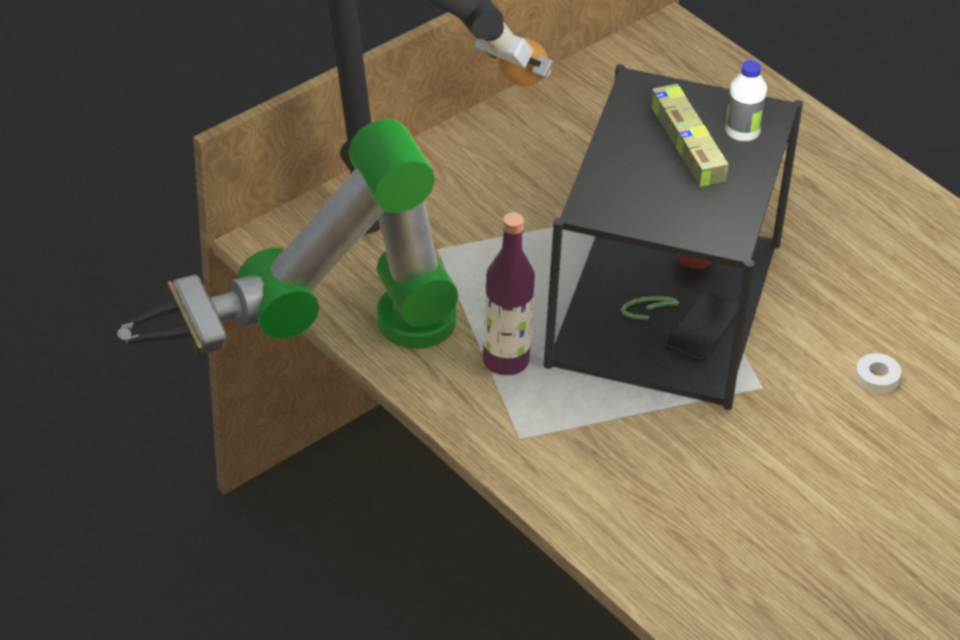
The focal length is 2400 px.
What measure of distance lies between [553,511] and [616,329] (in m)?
0.39

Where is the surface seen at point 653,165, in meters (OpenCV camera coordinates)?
(0.269, -0.240, 3.715)

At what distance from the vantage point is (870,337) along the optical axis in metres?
3.91

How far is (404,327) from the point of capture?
12.598ft

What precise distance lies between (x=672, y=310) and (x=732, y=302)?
0.327 feet

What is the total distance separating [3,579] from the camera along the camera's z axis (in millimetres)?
4303

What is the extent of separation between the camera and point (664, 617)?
136.97 inches

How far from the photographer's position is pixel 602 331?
387.3cm

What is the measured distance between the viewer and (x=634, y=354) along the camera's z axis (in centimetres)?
383.8

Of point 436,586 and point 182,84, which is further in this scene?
point 182,84

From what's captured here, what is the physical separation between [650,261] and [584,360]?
26.3cm

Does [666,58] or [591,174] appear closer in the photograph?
[591,174]

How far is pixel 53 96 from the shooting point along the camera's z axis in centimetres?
527.5

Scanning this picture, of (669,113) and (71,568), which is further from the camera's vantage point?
(71,568)

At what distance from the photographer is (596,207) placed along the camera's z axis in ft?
11.95

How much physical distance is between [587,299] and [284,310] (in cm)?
52.3

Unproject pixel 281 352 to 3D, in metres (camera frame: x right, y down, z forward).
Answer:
(-0.359, 0.059, 4.331)

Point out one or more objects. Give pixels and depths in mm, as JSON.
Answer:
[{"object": "bottle", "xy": [746, 103], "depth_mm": 3712}]
